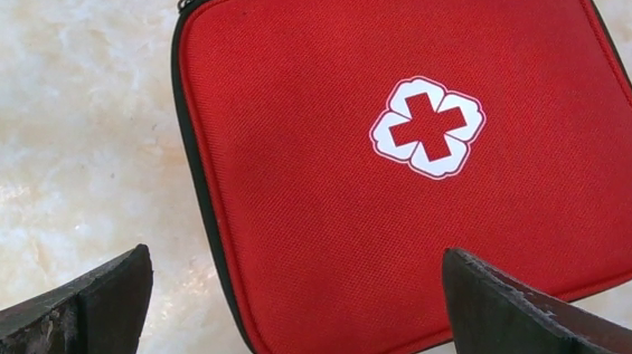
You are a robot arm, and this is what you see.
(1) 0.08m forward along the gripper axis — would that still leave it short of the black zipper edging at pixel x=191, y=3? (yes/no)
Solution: yes
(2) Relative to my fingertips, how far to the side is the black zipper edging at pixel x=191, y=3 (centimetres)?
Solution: Maybe 6cm left.
